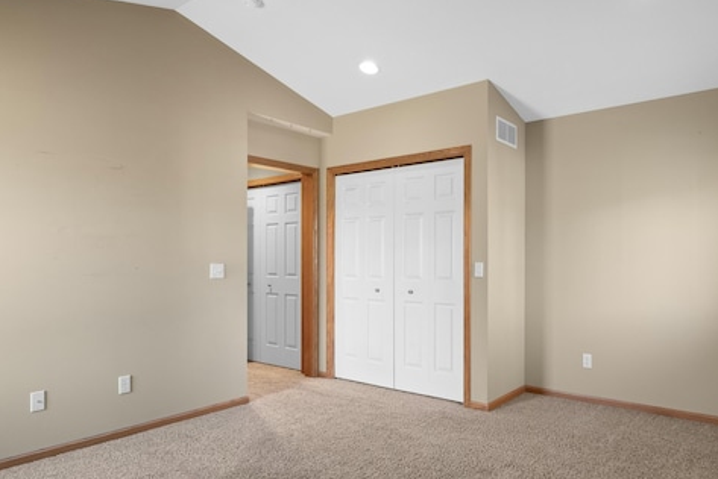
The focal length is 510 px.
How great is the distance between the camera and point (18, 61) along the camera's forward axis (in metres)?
3.21

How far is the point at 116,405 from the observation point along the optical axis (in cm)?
355

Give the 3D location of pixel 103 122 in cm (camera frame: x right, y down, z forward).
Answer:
(-169, -78, 355)

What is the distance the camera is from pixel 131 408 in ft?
11.9

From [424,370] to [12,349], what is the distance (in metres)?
2.95

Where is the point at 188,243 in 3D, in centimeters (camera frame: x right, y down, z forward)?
(-128, 3, 397)

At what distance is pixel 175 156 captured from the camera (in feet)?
12.9

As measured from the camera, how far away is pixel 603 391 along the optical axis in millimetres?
4032

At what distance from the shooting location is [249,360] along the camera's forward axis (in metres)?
5.99

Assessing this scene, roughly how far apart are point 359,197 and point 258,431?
232 cm

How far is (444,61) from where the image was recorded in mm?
3878

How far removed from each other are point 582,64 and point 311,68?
7.04 ft

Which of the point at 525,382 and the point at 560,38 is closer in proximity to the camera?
the point at 560,38

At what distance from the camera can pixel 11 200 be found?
3.15 m

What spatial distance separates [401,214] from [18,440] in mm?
3165

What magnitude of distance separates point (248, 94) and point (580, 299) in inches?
130

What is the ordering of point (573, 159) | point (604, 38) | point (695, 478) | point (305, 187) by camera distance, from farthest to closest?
point (305, 187) → point (573, 159) → point (604, 38) → point (695, 478)

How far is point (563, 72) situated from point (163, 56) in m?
2.97

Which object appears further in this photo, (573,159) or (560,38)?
(573,159)

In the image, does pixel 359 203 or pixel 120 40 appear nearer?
pixel 120 40

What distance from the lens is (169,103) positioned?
389cm

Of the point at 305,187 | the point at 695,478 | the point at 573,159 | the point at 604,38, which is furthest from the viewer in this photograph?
the point at 305,187

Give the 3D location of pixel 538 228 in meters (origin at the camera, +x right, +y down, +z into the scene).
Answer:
(1.62, -0.10, 4.44)
